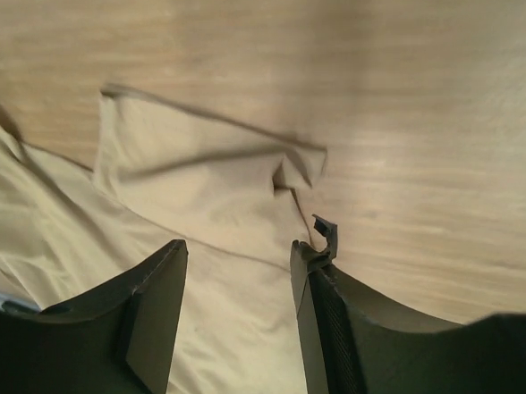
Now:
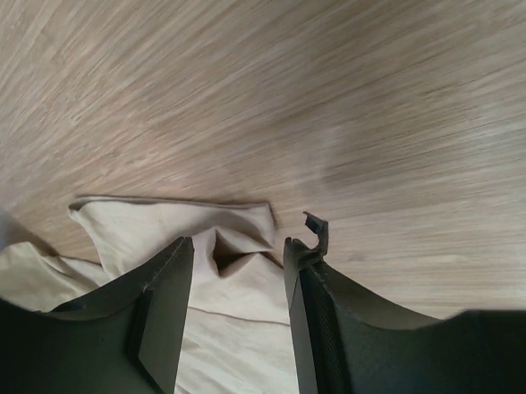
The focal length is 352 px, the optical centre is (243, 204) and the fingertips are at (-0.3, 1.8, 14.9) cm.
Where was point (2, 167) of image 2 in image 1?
[19, 20]
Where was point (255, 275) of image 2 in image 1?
[278, 209]
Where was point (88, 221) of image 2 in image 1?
[115, 115]
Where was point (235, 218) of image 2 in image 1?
[293, 155]
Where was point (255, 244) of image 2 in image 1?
[303, 181]
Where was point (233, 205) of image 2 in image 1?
[295, 144]
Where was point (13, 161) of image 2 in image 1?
[45, 21]
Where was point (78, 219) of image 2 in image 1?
[105, 110]
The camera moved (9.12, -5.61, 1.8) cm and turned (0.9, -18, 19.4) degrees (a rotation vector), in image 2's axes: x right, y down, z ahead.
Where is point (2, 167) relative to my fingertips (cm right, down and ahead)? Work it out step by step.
Match in image 1: (19, 20)
Lens distortion: small
With the camera's turn undone = (19, 20) rotated by (-0.9, 18, -19.4) degrees = (113, 108)
Disparity in x = 113 − 2 = 111 px
Pixels from centre = 113 − 243 = -130 px
Depth = (focal length × move right − pixels from centre × move ahead) / disparity = (352 × 9.12 − (-130) × 1.8) / 111 = (3210.24 − (-234)) / 111 = 3444.24 / 111 = 31.0 cm
Right of the camera ≈ -21.6 cm
Down from the camera ≈ -3.3 cm
From the fingertips = (right, down, depth) − fingertips = (-21.6, -3.3, 31.0) − (-0.3, 1.8, 14.9) = (-21.3, -5.1, 16.1) cm
Between the fingers? no
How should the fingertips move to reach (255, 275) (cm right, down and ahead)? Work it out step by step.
Match in image 1: (278, 209)
Lens distortion: small
With the camera's turn undone = (278, 209) rotated by (-0.9, 18, -19.4) degrees = (396, 182)
Disparity in x = 396 − 255 = 141 px
Pixels from centre = 396 − 243 = 153 px
Depth = (focal length × move right − pixels from centre × move ahead) / disparity = (352 × 9.12 − 153 × 1.8) / 141 = (3210.24 − 275.4) / 141 = 2934.84 / 141 = 20.8 cm
Right of the camera = (x − centre x) × depth / focal length = (255 − 243) × 20.8 / 352 = 0.7 cm
Down from the camera = (y − centre y) × depth / focal length = (275 − 204) × 20.8 / 352 = 4.2 cm
From the fingertips = (right, down, depth) − fingertips = (0.7, 4.2, 20.8) − (-0.3, 1.8, 14.9) = (1.0, 2.4, 5.9) cm
Between the fingers? no
